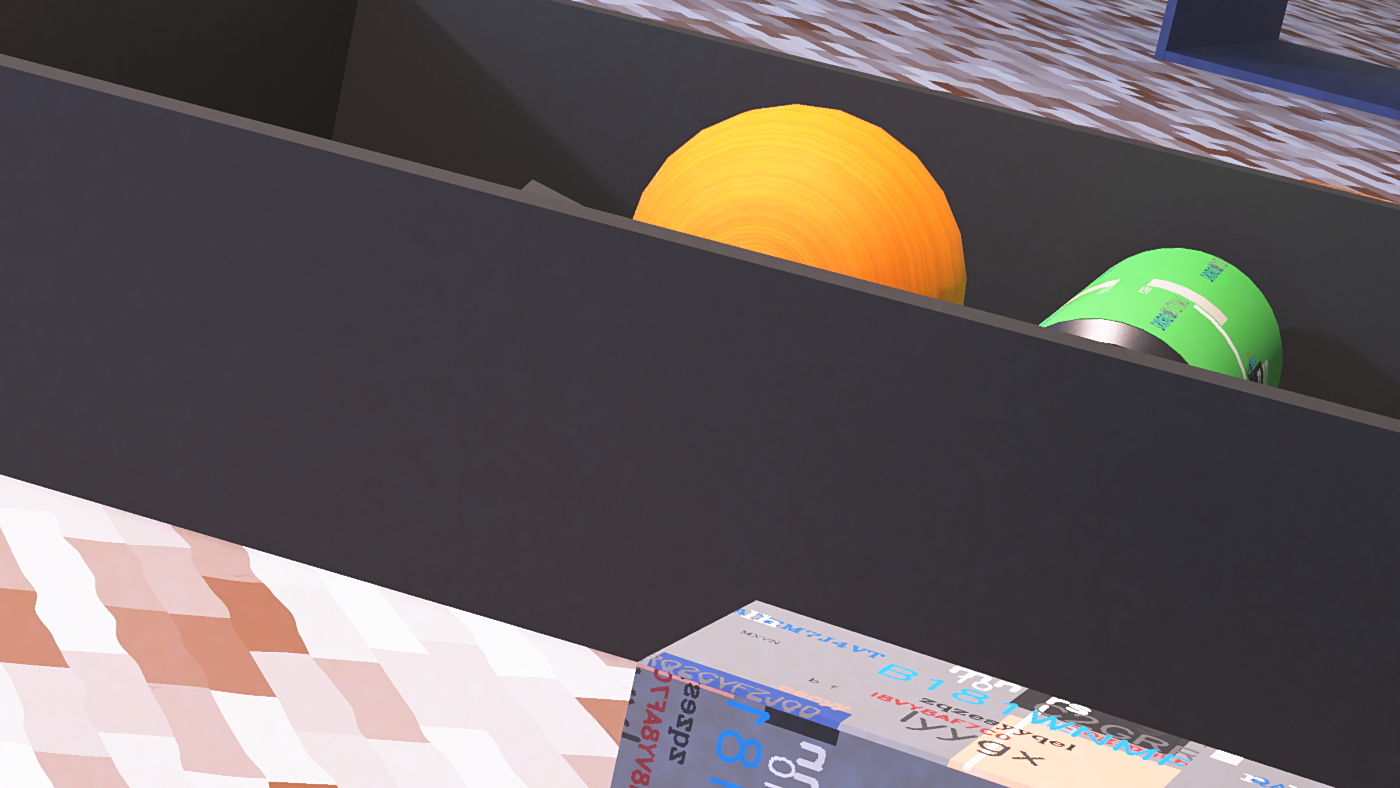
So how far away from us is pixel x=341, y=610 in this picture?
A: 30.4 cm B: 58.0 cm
B
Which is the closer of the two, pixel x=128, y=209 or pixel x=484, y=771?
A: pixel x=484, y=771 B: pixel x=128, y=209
A
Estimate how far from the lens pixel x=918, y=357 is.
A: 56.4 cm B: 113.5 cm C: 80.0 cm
A
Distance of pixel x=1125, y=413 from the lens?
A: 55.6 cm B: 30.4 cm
A
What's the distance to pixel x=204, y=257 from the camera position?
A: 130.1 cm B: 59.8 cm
B
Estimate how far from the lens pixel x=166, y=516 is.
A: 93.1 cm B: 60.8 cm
B
